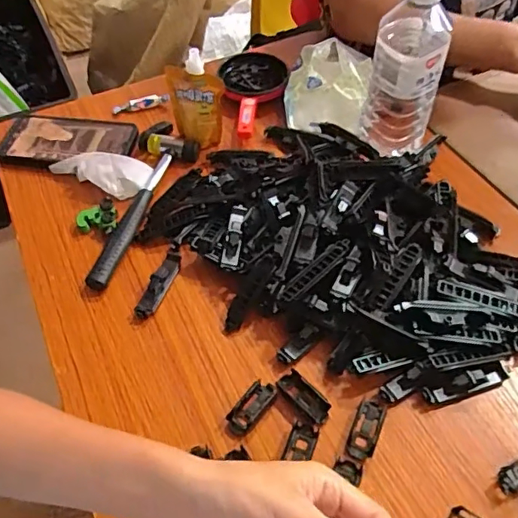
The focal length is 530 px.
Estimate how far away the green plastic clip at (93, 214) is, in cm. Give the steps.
Opposite edges: (75, 217), (117, 217)
True span ≈ 4.4 cm
Span in the image = 117 - 75 = 42 px
Depth = focal length · true span / span in the image = 530 · 4.4 / 42 = 55.5 cm
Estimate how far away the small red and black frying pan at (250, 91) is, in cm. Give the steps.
Opposite edges: (249, 51), (249, 136)
True span ≈ 10.9 cm
Span in the image = 136 - 51 = 85 px
Depth = focal length · true span / span in the image = 530 · 10.9 / 85 = 68.0 cm
